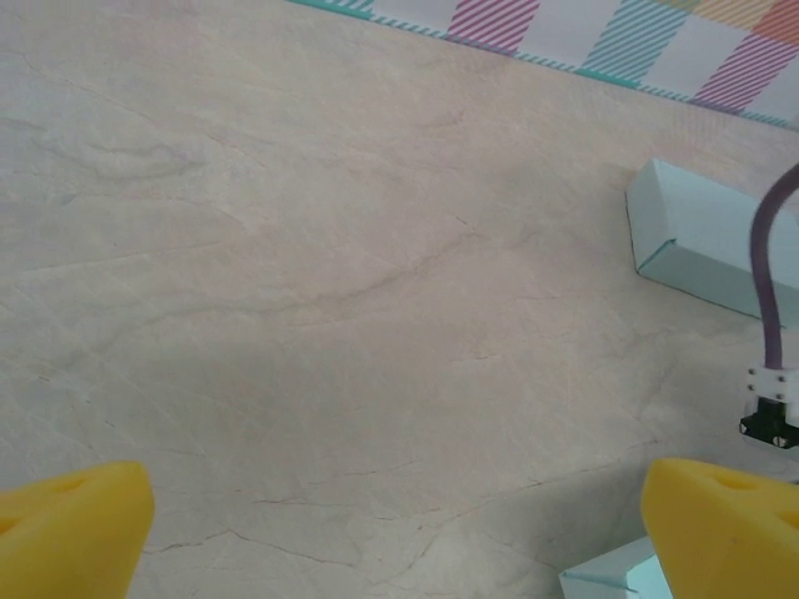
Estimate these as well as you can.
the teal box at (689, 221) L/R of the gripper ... Right.
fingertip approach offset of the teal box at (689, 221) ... 308 mm.
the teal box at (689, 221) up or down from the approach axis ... Down.
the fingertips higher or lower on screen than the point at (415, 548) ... Higher.
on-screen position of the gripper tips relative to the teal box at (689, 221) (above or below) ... Below.
